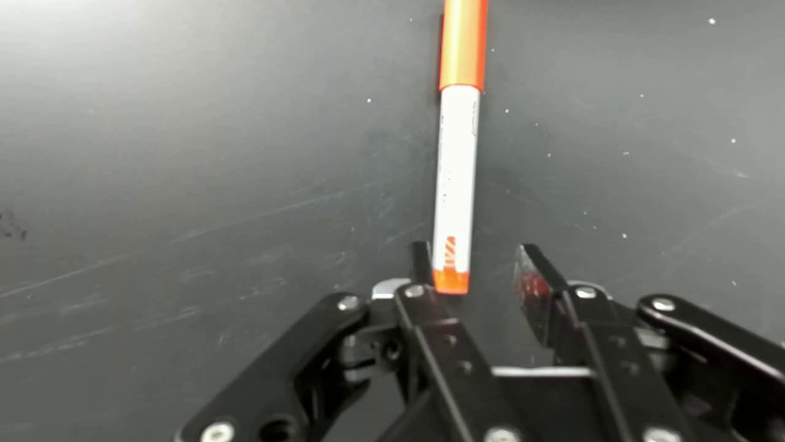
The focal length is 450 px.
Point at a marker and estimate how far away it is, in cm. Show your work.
Position in the image: (462, 75)
Endpoints: (438, 145), (476, 147)
Span in pixels = √((476 - 438)² + (147 - 145)²) = 38 px
Actual span ≈ 1.6 cm
Distance from the camera = focal length × actual span / span in pixels = 450 × 1.6 / 38 = 18.9 cm
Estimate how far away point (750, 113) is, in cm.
21.8
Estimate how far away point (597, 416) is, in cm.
8.5
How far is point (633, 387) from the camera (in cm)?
8.2
